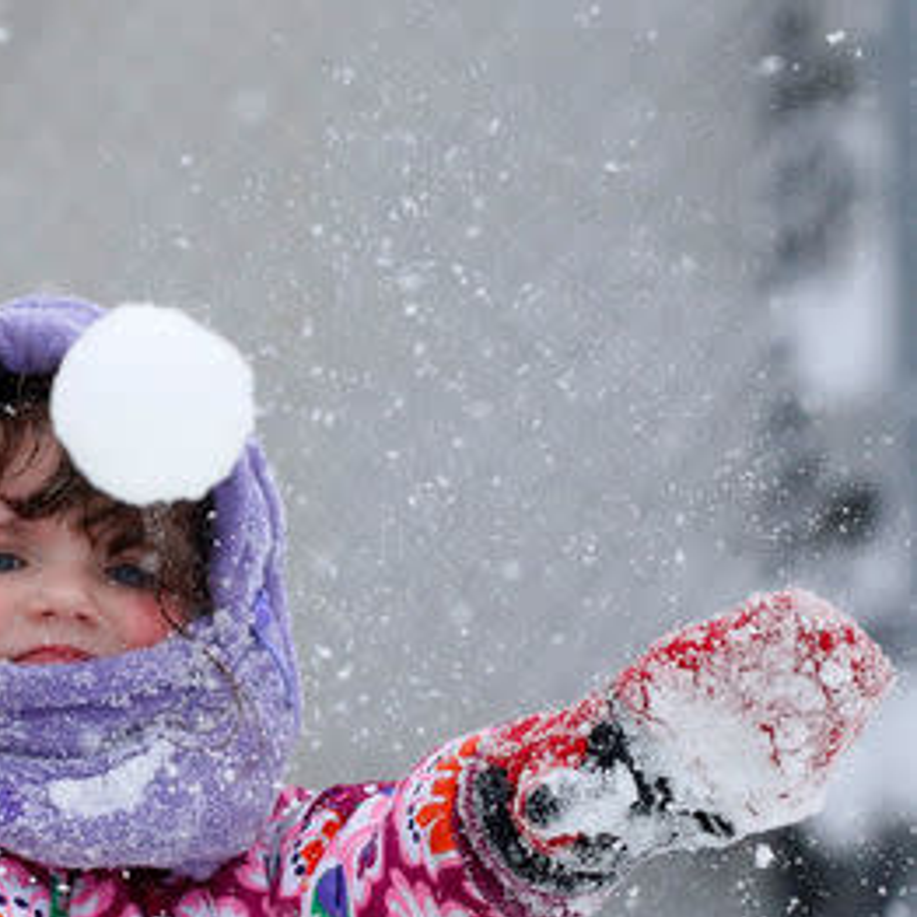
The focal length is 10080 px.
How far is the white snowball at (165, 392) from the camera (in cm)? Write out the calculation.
Edge pixels: (49, 404), (256, 404)
Actual size ≈ 7.5 cm
Size in pixels = 256 − 49 = 207 px
Depth = focal length × actual size / size in pixels = 10080 × 7.5 / 207 = 365.2 cm
